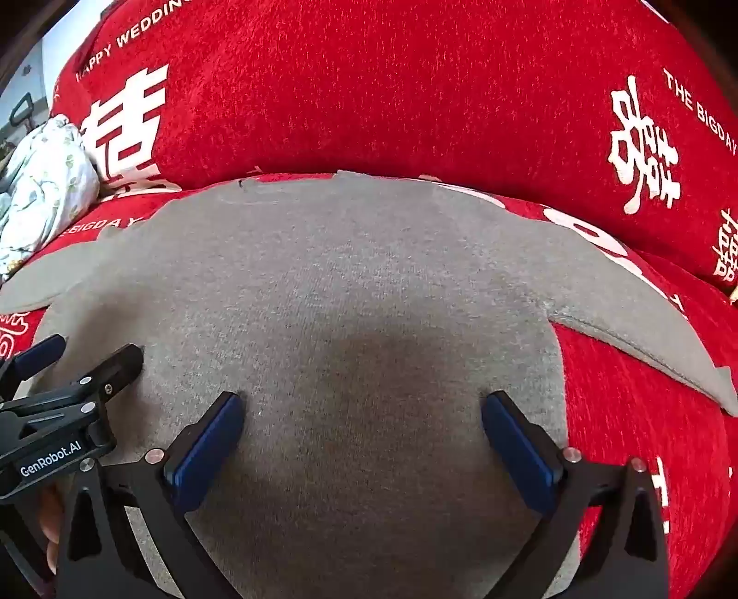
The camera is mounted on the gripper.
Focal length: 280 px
| Euclidean the spot at pixel (352, 237)–the spot at pixel (145, 169) (cm) | 45.3 |
| straight-line distance the spot at pixel (245, 134) to the spot at pixel (460, 290) (cm) | 34.5 |
| depth reading for the spot at pixel (394, 330) (cm) | 13.5 |
| camera-to-spot at pixel (245, 134) distance (cm) | 30.2 |
| real distance the spot at pixel (394, 330) to the spot at pixel (369, 483) (cm) | 7.2 |
